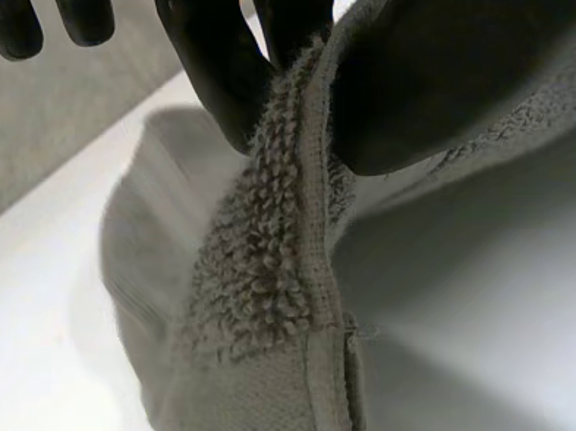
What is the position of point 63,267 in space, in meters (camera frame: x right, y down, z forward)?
(-0.169, 0.039, 0.427)

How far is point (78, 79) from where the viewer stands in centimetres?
68.5

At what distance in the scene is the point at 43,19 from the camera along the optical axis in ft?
2.124

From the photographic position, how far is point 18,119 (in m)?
0.660

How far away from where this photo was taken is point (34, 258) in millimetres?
476

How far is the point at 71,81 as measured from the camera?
2.233 ft

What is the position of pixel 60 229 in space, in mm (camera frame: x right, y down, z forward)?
(-202, 12, 504)

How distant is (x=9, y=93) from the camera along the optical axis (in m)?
0.649

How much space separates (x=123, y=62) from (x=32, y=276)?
35.6 centimetres

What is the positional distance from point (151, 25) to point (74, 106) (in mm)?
141

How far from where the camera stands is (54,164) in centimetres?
69.2

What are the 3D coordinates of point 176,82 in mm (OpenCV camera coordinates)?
(-141, -168, 721)

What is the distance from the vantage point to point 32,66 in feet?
2.149

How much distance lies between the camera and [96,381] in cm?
30.2
